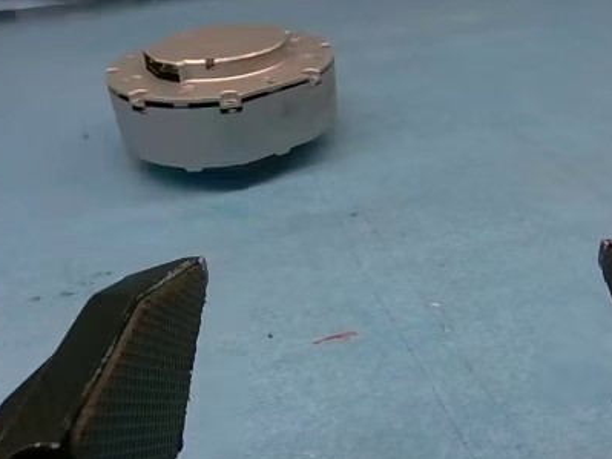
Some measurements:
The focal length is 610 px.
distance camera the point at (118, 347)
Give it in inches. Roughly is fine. ~3 inches
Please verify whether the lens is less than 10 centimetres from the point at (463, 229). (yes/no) No
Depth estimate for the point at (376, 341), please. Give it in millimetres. ~166 millimetres
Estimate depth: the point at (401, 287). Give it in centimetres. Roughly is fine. ~18 centimetres
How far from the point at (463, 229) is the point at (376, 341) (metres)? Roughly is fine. ~0.06 metres
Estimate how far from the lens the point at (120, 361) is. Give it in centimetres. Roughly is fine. ~7 centimetres
